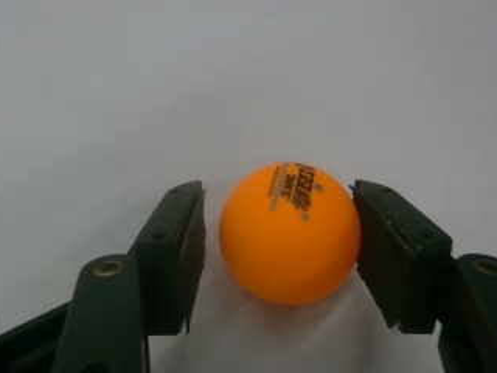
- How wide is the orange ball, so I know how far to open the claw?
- The estimated width of the orange ball is 1.2 inches.
